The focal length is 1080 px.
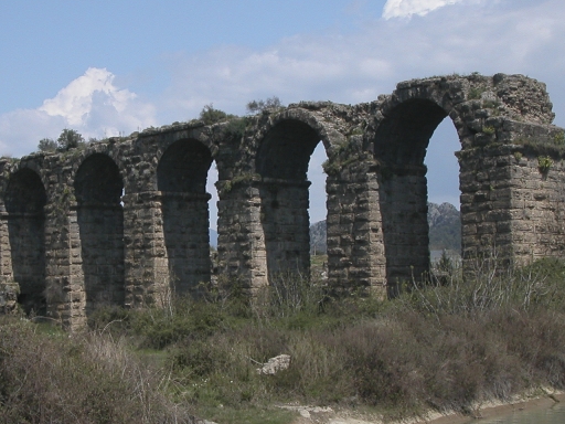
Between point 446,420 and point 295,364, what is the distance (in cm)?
202

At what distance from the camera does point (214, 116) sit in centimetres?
2038

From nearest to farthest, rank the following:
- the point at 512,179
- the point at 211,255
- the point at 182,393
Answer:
the point at 182,393, the point at 512,179, the point at 211,255

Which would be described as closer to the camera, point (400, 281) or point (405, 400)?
point (405, 400)

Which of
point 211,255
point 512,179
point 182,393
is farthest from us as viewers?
point 211,255

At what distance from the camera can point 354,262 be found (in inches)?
732

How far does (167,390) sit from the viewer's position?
1148 cm

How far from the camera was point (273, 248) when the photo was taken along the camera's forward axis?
20.1m

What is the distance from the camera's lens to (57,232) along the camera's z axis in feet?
77.0

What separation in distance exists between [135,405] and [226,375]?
265cm

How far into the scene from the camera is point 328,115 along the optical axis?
18868mm

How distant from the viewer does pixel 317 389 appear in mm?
12886

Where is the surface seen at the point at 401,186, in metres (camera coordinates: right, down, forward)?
(2.01, -0.44, 18.78)

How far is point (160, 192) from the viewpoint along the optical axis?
2130cm

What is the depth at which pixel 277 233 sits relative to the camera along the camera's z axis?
2011cm

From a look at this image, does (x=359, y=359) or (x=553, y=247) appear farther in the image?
(x=553, y=247)

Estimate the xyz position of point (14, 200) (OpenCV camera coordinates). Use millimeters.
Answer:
(-6397, -289, 25363)

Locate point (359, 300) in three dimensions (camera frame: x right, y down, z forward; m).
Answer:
(1.26, 1.48, 18.02)

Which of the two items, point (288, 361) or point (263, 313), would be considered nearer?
point (288, 361)

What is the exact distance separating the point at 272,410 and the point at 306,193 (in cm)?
875

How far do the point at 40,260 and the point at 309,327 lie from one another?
11115 mm

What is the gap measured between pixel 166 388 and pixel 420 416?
3542 millimetres

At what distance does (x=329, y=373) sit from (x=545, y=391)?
12.6ft
